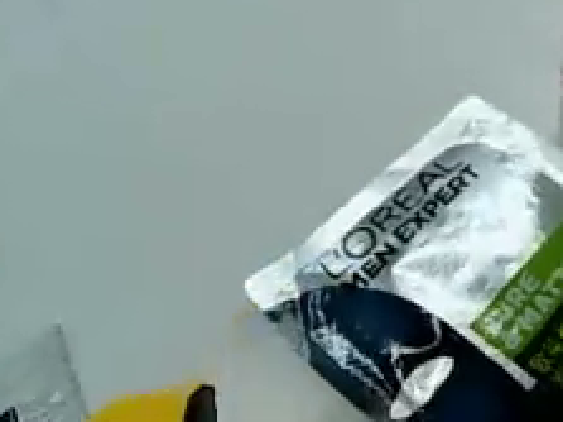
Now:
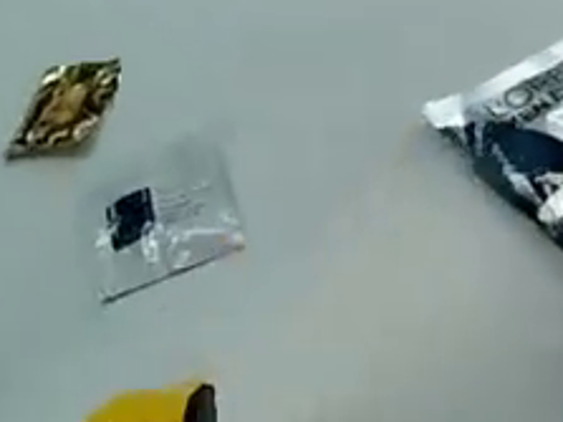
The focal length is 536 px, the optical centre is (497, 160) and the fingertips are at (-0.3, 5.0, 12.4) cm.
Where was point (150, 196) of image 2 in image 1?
[16, 417]
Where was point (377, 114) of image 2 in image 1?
[216, 281]
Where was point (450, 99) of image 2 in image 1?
[280, 264]
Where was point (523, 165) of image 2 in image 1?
[369, 344]
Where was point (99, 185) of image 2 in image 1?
out of view
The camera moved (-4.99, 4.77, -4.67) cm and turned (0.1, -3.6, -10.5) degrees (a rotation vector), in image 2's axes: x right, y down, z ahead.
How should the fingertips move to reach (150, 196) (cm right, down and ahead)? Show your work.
In image 1: (16, 417)
Lens distortion: too large to triangulate
Estimated depth ≈ 18.0 cm
Right of the camera ≈ -13.8 cm
Down from the camera ≈ 1.4 cm
Offset = (right, down, depth) − fingertips = (-13.8, 1.4, 18.0) − (-0.3, 5.0, 12.4) = (-13.5, -3.6, 5.6) cm
Between the fingers? no
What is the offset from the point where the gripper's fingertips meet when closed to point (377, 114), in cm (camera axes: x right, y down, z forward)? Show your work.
In image 1: (216, 281)
Lens distortion: too large to triangulate
Estimated depth ≈ 21.7 cm
Right of the camera = (x − centre x) × depth / focal length = (377 − 497) × 21.7 / 536 = -4.9 cm
Down from the camera = (y − centre y) × depth / focal length = (114 − 160) × 21.7 / 536 = -1.9 cm
Offset = (right, down, depth) − fingertips = (-4.9, -1.9, 21.7) − (-0.3, 5.0, 12.4) = (-4.6, -6.9, 9.3) cm
Between the fingers? no
